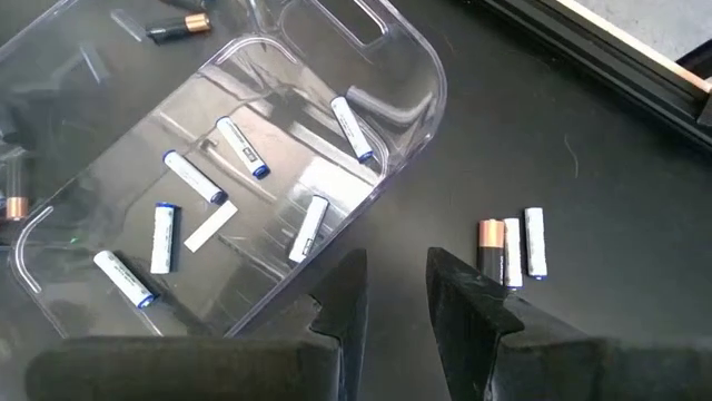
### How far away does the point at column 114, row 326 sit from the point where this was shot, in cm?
About 22.4cm.

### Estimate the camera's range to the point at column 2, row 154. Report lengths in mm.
About 244mm.

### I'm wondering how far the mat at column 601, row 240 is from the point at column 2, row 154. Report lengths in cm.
About 39.8cm.

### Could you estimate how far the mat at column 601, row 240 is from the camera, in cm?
About 22.4cm.

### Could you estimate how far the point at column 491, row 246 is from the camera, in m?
About 0.214m.

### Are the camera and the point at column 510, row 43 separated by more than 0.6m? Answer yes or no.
No.

